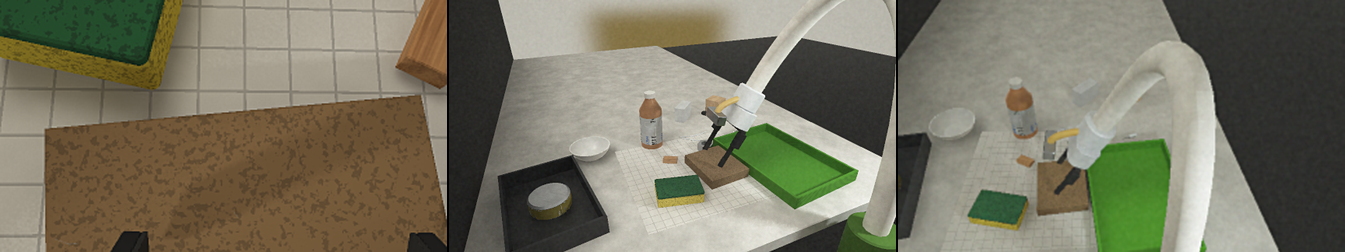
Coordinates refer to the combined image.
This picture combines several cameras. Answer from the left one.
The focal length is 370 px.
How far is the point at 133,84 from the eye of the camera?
5.86 inches

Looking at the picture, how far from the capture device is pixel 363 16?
160 mm

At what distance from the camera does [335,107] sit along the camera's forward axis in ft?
0.403

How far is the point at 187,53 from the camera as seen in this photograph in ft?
0.513

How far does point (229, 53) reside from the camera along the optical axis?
0.156 meters

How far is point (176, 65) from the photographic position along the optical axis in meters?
0.155

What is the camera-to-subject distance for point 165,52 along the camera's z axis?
149 millimetres

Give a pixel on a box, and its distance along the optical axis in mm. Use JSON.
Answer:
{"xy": [257, 247], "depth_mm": 111}

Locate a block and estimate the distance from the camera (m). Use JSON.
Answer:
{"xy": [439, 37], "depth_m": 0.145}

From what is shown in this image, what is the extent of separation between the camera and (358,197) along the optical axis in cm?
11.4
